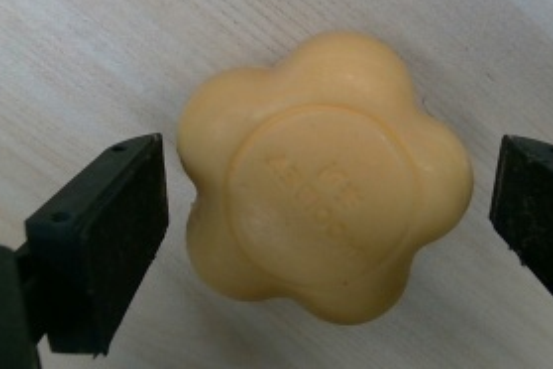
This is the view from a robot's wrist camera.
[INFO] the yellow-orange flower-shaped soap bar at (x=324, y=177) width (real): 5.8 centimeters
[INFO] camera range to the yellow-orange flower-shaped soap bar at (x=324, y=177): 8.5 centimeters
